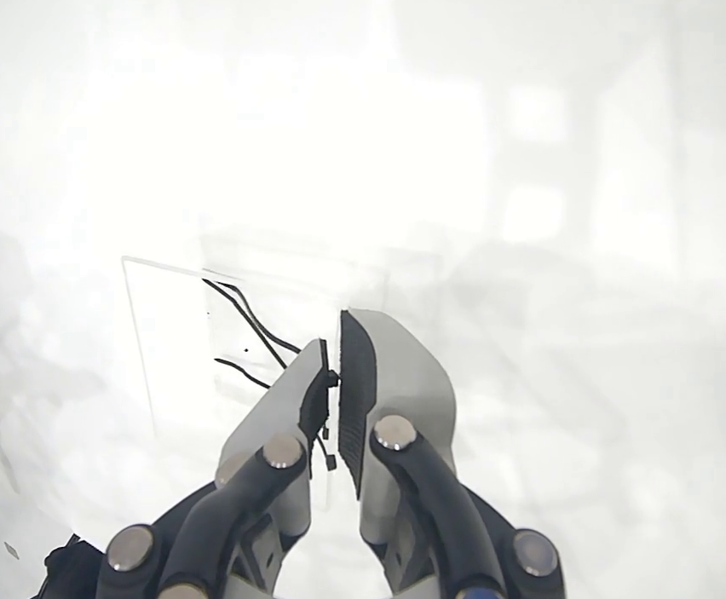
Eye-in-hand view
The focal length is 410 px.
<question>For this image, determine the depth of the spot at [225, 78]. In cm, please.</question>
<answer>16</answer>
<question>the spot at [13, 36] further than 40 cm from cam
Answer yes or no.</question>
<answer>No.</answer>
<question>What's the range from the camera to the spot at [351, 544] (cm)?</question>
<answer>23</answer>
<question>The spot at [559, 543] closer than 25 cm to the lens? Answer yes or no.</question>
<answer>Yes.</answer>
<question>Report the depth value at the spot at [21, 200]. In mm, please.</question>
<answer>230</answer>
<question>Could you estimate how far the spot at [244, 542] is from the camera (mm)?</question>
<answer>68</answer>
